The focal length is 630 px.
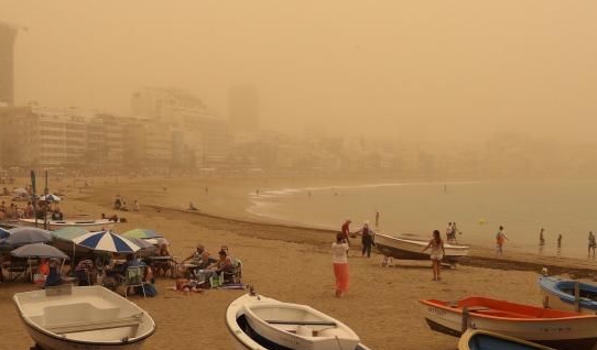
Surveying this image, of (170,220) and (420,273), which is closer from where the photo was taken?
(420,273)

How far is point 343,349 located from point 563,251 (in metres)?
33.9

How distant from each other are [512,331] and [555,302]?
2.74 m

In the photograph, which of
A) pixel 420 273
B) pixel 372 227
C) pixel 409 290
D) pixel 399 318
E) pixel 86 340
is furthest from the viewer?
pixel 372 227

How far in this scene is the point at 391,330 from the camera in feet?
42.1

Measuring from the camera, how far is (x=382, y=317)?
14012 millimetres

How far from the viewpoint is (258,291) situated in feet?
56.4

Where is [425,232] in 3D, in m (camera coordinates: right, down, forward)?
(9.92, 4.54, 48.65)

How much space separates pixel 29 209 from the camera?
120ft

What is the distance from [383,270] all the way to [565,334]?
1161cm

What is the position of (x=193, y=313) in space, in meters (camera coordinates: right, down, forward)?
(-2.30, 3.04, 13.86)

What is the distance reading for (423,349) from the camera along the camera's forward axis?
1144 centimetres

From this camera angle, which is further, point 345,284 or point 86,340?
point 345,284

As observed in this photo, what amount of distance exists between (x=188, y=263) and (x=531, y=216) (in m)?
59.6

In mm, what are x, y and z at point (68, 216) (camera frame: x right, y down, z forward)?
(-13796, 2524, 38369)

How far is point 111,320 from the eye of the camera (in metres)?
8.91

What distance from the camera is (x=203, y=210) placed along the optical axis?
181 feet

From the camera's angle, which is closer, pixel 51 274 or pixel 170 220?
pixel 51 274

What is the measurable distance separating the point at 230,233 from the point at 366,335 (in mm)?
23207

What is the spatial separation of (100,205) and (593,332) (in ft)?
152

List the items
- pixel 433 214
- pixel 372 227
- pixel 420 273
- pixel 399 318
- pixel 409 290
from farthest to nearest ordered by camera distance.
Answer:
pixel 433 214
pixel 372 227
pixel 420 273
pixel 409 290
pixel 399 318

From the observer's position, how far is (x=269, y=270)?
21.0 metres

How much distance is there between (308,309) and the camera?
9.92 metres
